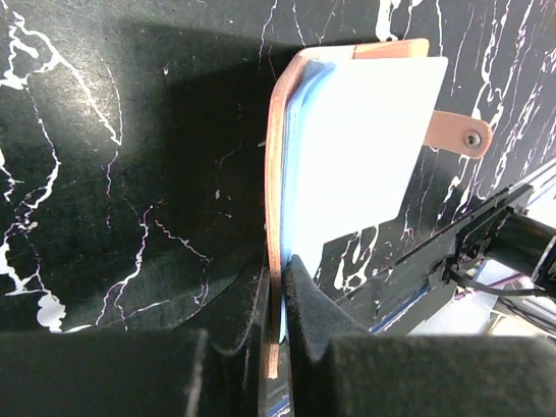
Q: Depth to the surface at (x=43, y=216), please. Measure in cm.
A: 11.7
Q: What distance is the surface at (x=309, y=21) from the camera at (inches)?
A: 6.1
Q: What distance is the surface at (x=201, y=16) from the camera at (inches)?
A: 4.9
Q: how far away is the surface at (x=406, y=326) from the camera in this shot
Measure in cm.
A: 41.0
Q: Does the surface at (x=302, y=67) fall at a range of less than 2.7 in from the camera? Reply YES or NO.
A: NO
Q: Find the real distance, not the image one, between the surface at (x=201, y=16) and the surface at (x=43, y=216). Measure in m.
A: 0.077
